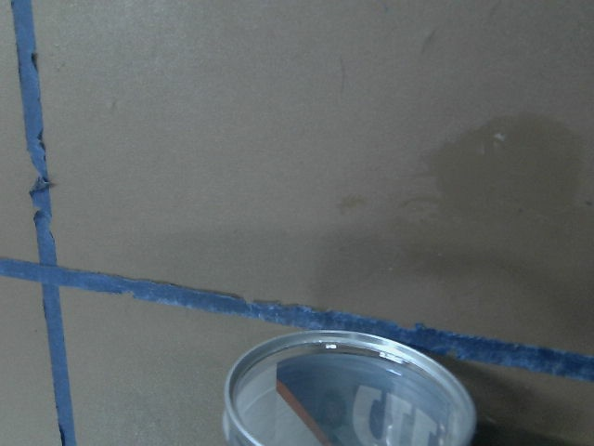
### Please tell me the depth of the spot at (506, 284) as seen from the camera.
I'd estimate 15.3 cm.

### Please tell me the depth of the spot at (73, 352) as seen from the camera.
I'd estimate 21.6 cm.

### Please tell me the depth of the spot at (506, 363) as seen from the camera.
I'd estimate 15.9 cm.

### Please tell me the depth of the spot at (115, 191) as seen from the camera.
I'd estimate 18.7 cm.

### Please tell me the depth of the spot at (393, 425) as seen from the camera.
I'd estimate 15.9 cm.

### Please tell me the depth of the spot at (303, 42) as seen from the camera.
I'd estimate 15.2 cm.

